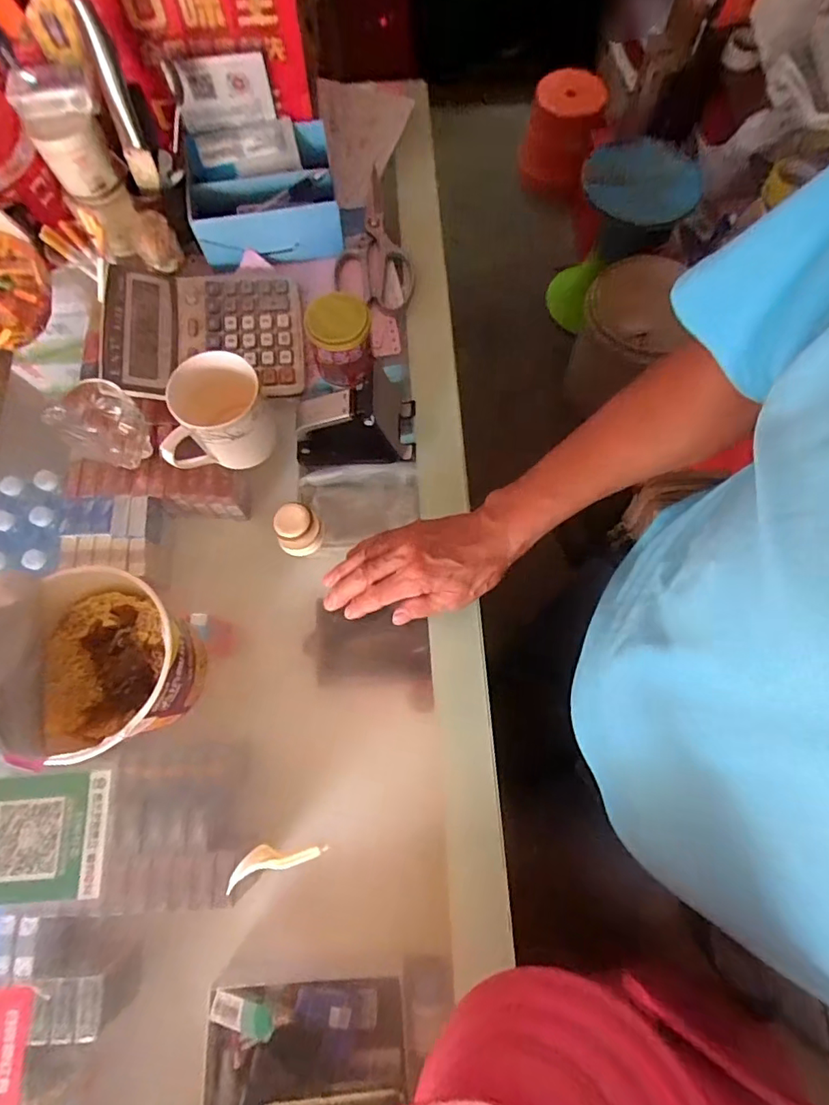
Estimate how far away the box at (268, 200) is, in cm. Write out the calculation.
Opposite edges: (187, 207), (333, 189)
Physical size ≈ 16.5 cm
Size in pixels = √((333 - 187)² + (207 - 189)²) = 147 px
Focal length ≈ 520 px
Distance from the camera = focal length × physical size / size in pixels = 520 × 16.5 / 147 = 58.4 cm
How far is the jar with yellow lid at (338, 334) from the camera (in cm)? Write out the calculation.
Opposite edges: (337, 291), (337, 387)
Physical size ≈ 9.6 cm
Size in pixels = 387 - 291 = 96 px
Distance from the camera = focal length × physical size / size in pixels = 520 × 9.6 / 96 = 52.0 cm
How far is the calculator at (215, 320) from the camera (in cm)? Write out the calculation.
Opposite edges: (102, 333), (304, 339)
Physical size ≈ 21.5 cm
Size in pixels = √((304 - 102)² + (339 - 333)²) = 202 px
Distance from the camera = focal length × physical size / size in pixels = 520 × 21.5 / 202 = 55.3 cm
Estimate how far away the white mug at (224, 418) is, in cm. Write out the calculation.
Opposite edges: (224, 351), (224, 468)
Physical size ≈ 11.2 cm
Size in pixels = 468 - 351 = 117 px
Distance from the camera = focal length × physical size / size in pixels = 520 × 11.2 / 117 = 49.8 cm
